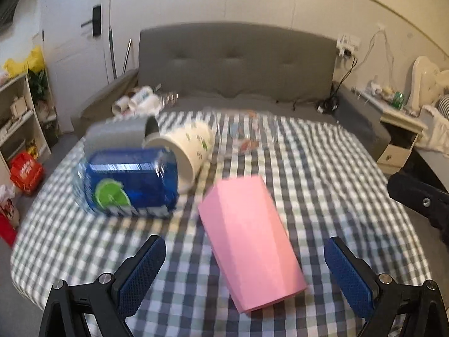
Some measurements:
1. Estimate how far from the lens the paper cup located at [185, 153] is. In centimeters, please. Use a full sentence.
The distance from the camera to the paper cup located at [185, 153] is 18.5 cm.
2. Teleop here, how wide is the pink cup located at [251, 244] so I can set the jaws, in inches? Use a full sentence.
The width across the pink cup located at [251, 244] works out to 2.1 in.
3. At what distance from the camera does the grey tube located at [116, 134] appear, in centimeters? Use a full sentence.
The grey tube located at [116, 134] appears at a camera distance of 19.6 cm.
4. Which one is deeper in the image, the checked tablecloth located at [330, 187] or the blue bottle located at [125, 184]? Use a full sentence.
Between the blue bottle located at [125, 184] and the checked tablecloth located at [330, 187], the more distant from the lens is the checked tablecloth.
